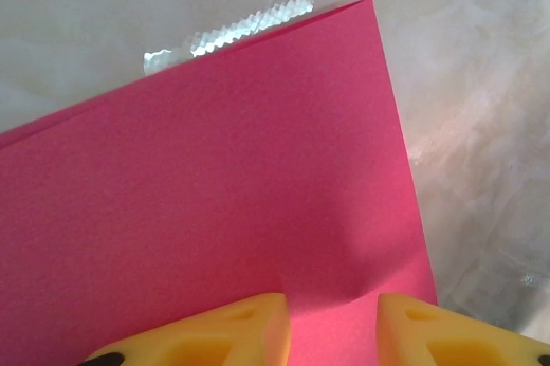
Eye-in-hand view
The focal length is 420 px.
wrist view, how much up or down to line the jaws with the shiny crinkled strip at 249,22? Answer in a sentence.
Jog 62 mm up.

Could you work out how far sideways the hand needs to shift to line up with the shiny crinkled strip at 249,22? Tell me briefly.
About 15 mm to the left, I think.

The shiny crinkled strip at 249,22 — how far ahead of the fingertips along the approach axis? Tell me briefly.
7 mm ahead.

